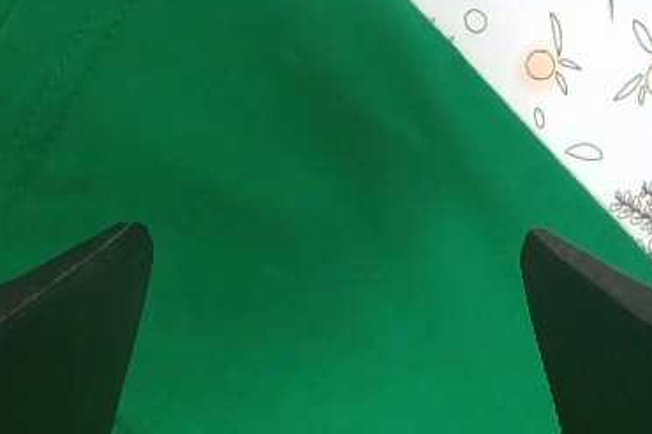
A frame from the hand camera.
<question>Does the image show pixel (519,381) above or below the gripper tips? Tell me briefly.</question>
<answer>In the image, pixel (519,381) is below the gripper tips.</answer>
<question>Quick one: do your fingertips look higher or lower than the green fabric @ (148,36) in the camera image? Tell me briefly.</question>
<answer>In the camera image, the fingertips appear lower than the green fabric @ (148,36).</answer>
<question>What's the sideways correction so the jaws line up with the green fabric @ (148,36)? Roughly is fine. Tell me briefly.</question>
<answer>Best guess: 43 mm to the left.</answer>
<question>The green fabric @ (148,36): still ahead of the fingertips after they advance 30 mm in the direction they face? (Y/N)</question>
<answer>Y</answer>
